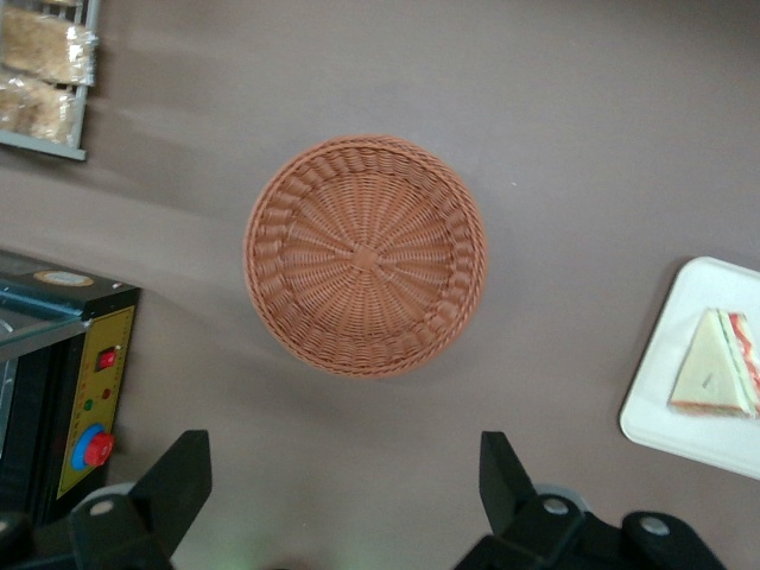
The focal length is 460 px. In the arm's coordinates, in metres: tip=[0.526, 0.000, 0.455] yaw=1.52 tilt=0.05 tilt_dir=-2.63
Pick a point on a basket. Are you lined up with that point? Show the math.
Basket: pixel (365, 244)
Going straight down, the gripper lands at: (382, 290)
Error right in the picture ≈ -0.021 m
Error up in the picture ≈ 0.061 m
Picture right, in the arm's axes = (cos(yaw), sin(yaw)) = (cos(1.52), sin(1.52)) = (0.051, 0.999)
Picture up, in the arm's axes = (-sin(yaw), cos(yaw)) = (-0.999, 0.051)
Move = error right × picture right + error up × picture up = -0.021 × (0.051, 0.999) + 0.061 × (-0.999, 0.051) = (-0.062, -0.018) m
Goal = tip + move = (0.526, 0.000) + (-0.062, -0.018) = (0.464, -0.018) m
Distance to move = √((-0.062)² + (-0.018)²) = 0.065 m
Lined up (within 0.02 m)? 0.065 ≥ 0.02, so no
